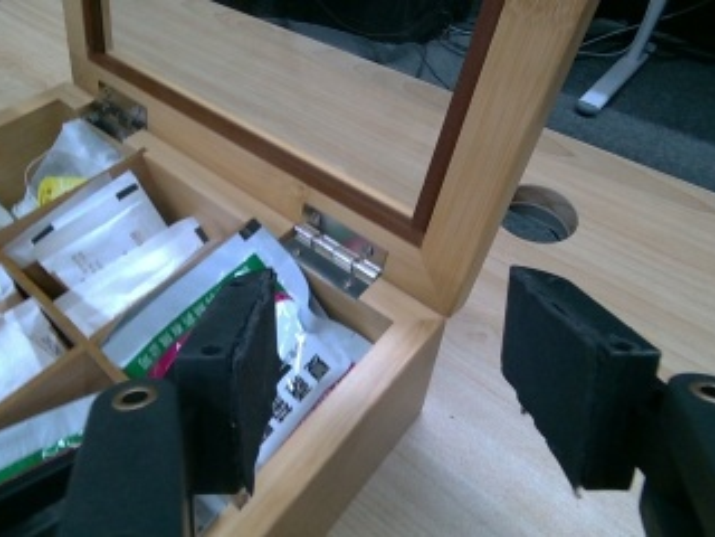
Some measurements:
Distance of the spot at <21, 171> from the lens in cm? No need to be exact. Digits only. 23
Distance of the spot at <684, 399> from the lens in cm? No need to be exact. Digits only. 6
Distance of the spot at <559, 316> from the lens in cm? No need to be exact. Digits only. 8
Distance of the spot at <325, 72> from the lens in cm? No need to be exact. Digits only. 39
